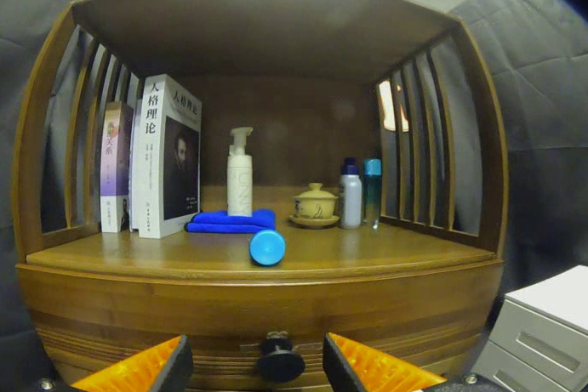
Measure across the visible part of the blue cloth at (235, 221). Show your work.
True size ≈ 13.9 cm
Endpoints: (186, 225), (274, 219)
Size in the image = √((274 − 186)² + (225 − 219)²) = 88 px
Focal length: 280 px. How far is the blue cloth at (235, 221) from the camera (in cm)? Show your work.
Distance = focal length × true size ÷ size in the image = 280 × 13.9 ÷ 88 = 44.2 cm
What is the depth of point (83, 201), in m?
0.36
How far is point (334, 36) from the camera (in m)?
0.36
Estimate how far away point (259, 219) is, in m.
0.43
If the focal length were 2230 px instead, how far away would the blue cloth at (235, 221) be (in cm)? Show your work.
Distance = focal length × true size ÷ size in the image = 2230 × 13.9 ÷ 88 = 352.2 cm
